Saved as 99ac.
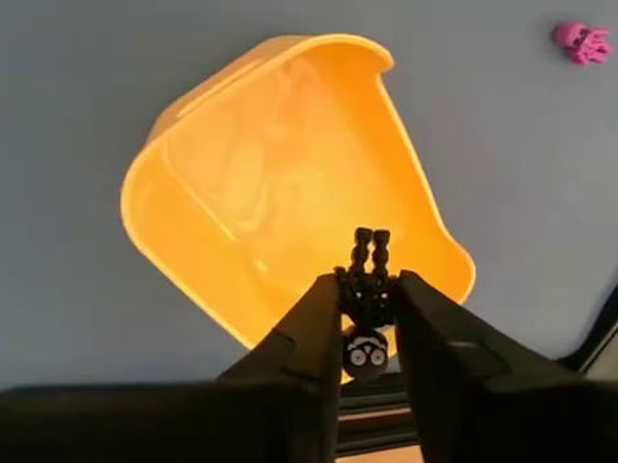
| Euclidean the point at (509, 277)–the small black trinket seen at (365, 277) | 254 mm |
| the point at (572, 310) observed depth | 370 mm |
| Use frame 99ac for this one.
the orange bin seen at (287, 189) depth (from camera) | 215 mm |
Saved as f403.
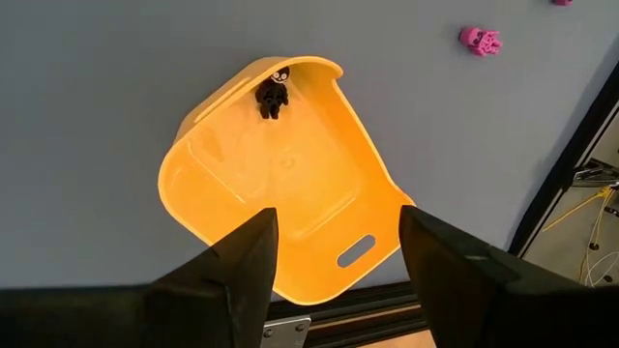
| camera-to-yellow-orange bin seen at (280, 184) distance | 227 mm |
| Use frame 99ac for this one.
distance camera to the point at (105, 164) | 186 mm |
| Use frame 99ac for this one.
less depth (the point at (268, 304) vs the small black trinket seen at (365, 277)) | the small black trinket seen at (365, 277) |
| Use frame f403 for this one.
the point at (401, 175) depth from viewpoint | 274 mm |
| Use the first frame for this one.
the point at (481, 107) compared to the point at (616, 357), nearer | the point at (481, 107) |
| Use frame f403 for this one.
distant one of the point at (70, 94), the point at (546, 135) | the point at (546, 135) |
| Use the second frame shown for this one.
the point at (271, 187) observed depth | 226 mm |
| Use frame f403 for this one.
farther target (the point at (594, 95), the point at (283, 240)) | the point at (594, 95) |
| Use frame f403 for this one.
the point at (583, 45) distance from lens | 278 mm |
